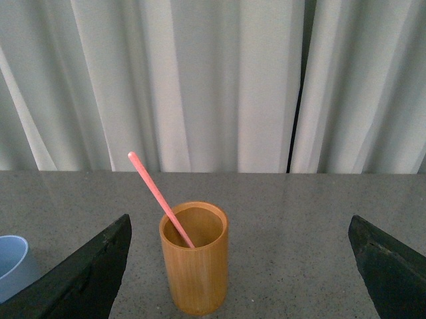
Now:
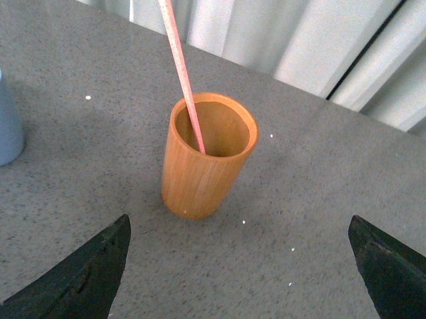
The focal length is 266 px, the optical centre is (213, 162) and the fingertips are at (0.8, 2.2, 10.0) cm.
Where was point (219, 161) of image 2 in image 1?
[204, 248]
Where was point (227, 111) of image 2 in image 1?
[201, 212]
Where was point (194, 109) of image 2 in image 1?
[176, 219]
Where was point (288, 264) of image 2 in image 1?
out of view
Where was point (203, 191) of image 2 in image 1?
[204, 282]
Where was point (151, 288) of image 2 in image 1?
out of view
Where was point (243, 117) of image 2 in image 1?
[213, 211]
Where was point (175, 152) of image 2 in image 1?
[170, 255]
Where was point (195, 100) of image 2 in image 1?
[174, 212]
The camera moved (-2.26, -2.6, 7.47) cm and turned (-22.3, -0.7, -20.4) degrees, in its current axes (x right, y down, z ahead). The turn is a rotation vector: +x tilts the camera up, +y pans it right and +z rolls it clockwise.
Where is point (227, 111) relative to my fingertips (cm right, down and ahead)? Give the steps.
Same point in image 1: (201, 212)
Lens distortion: small
Without the rotation = (201, 212) rotated by (22.3, 0.7, 20.4) degrees = (206, 102)
Disparity in x = 206 - 227 = -21 px
Pixels from centre = 206 - 213 = -7 px
Depth = (focal length * move right - pixels from centre * move ahead) / disparity = (266 * (-2.26) - (-7) * 7.47) / (-21) = (-601.16 - (-52.29)) / (-21) = -548.87 / (-21) = 26.1 cm
Right of the camera = (x - centre x) * depth / focal length = (227 - 213) * 26.1 / 266 = 1.4 cm
Down from the camera = (y - centre y) * depth / focal length = (111 - 162) * 26.1 / 266 = -5.0 cm
From the fingertips = (right, down, depth) - fingertips = (1.4, -5.0, 26.1) - (0.8, 2.2, 10.0) = (0.6, -7.2, 16.1) cm
Between the fingers? no
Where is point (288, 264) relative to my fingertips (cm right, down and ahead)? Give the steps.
Same point in image 1: out of view, so can't triangulate
Depth ~ 31.2 cm
Right of the camera ~ 8.9 cm
Down from the camera ~ 12.1 cm
From the fingertips = (right, down, depth) - fingertips = (8.9, 12.1, 31.2) - (0.8, 2.2, 10.0) = (8.1, 9.9, 21.2) cm
Between the fingers? no
